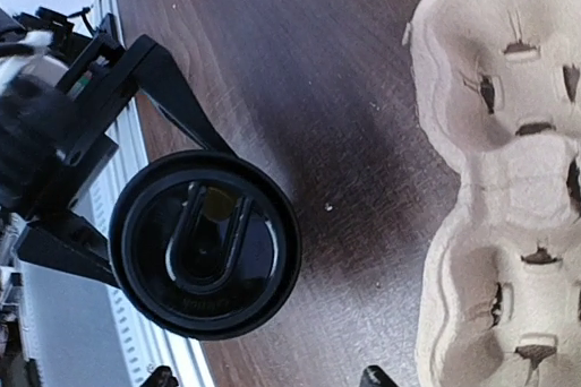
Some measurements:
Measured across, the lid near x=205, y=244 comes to 8.4 cm.
